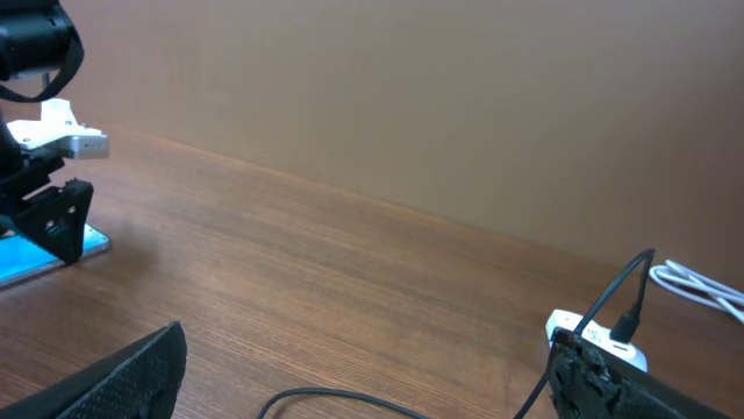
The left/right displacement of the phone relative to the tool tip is 316 millimetres to the left.
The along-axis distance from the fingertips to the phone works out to 219 millimetres.
